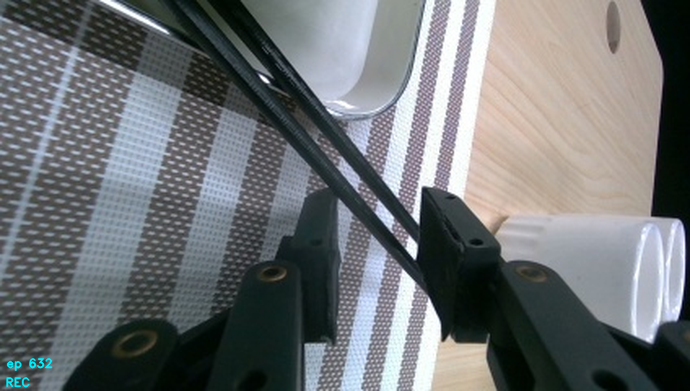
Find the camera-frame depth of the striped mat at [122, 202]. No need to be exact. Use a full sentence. The striped mat at [122, 202] sits 86 mm from the camera.
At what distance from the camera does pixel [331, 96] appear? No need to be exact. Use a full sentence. In this image, the depth of pixel [331, 96] is roughly 122 mm.
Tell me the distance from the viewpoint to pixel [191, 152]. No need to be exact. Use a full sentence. Seen from the camera, pixel [191, 152] lies at a depth of 96 mm.
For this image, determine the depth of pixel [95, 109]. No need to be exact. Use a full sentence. Pixel [95, 109] is at a depth of 82 mm.
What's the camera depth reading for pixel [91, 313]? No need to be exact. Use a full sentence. Seen from the camera, pixel [91, 313] lies at a depth of 83 mm.
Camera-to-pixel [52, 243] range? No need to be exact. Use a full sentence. From the lens, pixel [52, 243] is about 78 mm away.
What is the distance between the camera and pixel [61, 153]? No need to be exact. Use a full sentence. Looking through the camera, pixel [61, 153] is about 78 mm away.
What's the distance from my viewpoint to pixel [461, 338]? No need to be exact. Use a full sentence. Pixel [461, 338] appears at a camera distance of 77 mm.
